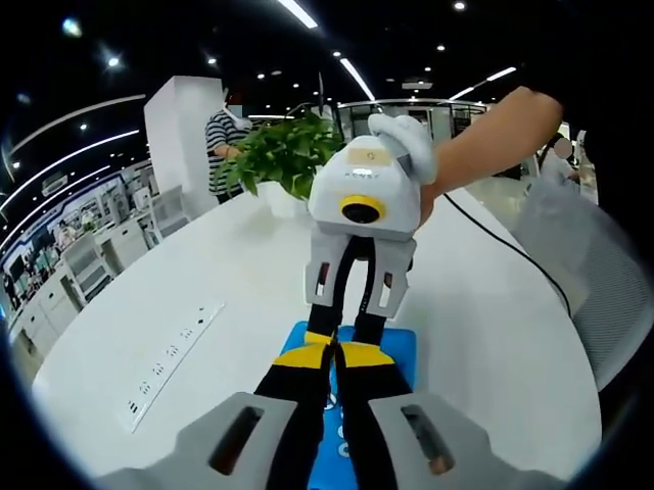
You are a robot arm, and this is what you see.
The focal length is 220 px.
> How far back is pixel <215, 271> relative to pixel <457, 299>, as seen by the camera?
6.6 inches
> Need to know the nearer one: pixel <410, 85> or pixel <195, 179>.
pixel <195, 179>
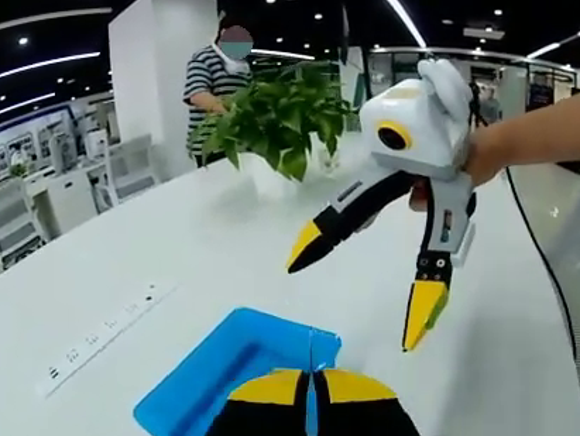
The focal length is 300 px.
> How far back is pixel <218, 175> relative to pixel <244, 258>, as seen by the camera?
23.4 inches
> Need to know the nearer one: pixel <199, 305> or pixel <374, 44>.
pixel <199, 305>
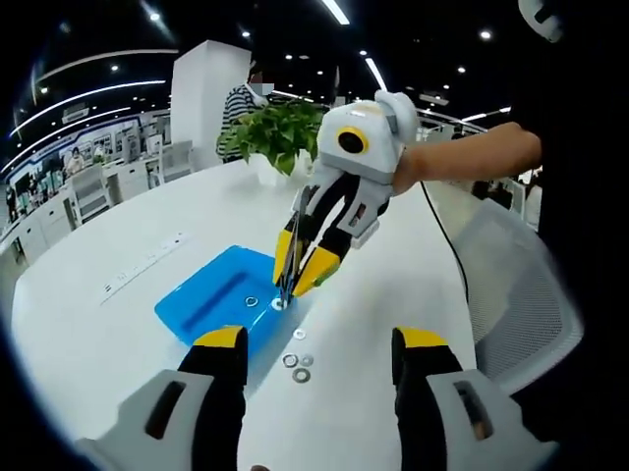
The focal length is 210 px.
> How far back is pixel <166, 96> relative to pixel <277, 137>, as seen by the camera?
96.7 inches
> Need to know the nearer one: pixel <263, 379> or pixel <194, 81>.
pixel <263, 379>
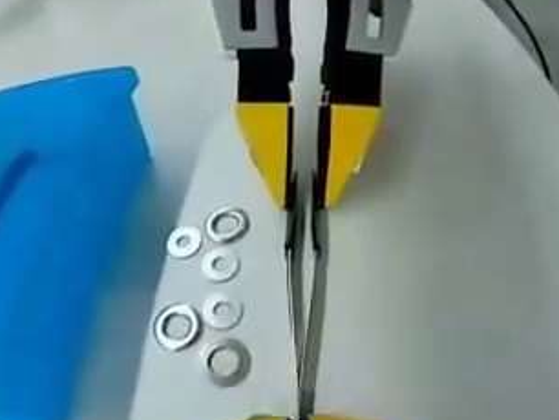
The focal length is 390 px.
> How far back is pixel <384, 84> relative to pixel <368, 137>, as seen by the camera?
3.3 inches
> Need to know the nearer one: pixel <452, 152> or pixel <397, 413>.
pixel <397, 413>
